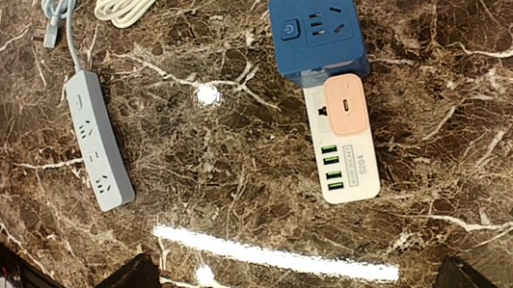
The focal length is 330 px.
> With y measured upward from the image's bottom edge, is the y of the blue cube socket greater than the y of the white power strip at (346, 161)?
yes
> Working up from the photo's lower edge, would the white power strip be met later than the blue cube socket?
no
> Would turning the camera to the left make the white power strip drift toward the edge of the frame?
yes
